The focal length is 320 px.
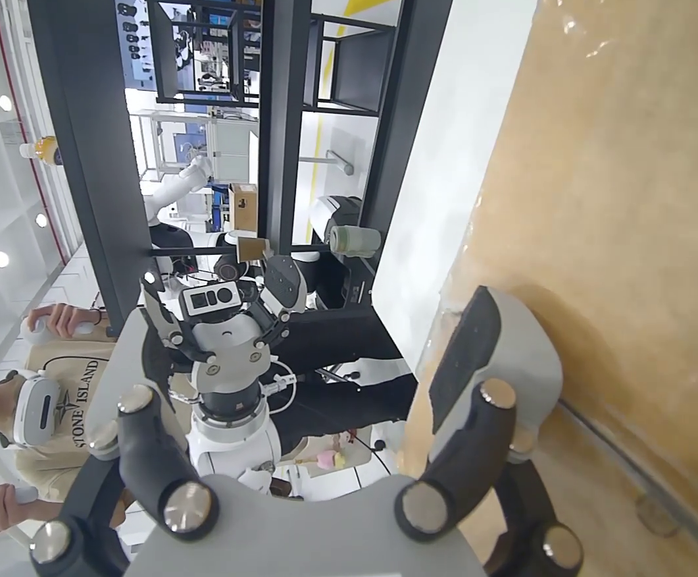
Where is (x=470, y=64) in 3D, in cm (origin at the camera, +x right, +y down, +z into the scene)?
(12.9, -23.4, 33.2)

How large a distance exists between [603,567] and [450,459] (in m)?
0.070

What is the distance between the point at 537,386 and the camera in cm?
7.9

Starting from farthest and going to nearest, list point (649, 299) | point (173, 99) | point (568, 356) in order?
1. point (173, 99)
2. point (568, 356)
3. point (649, 299)

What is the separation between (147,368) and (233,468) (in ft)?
0.960

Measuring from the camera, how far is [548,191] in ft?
0.303

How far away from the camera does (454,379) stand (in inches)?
3.36

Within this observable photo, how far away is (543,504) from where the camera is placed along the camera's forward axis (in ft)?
0.245

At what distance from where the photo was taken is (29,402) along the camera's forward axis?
0.606 m

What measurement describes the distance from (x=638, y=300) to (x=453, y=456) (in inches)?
2.23

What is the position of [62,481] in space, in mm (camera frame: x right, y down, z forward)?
(-638, 435, 643)

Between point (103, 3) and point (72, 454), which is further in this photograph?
point (72, 454)

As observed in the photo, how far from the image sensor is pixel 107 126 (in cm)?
50.5

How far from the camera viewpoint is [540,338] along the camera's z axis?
0.283 ft

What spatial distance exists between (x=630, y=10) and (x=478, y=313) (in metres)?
0.081

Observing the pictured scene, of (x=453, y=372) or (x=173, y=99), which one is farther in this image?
(x=173, y=99)

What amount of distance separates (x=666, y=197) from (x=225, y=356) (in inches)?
10.84

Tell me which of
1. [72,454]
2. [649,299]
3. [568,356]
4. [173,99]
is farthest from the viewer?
[173,99]

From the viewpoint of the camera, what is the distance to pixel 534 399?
79 mm

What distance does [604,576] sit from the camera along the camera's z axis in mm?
87

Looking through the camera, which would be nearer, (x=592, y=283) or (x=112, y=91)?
(x=592, y=283)

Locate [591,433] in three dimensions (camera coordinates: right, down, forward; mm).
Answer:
(65, 40, 90)
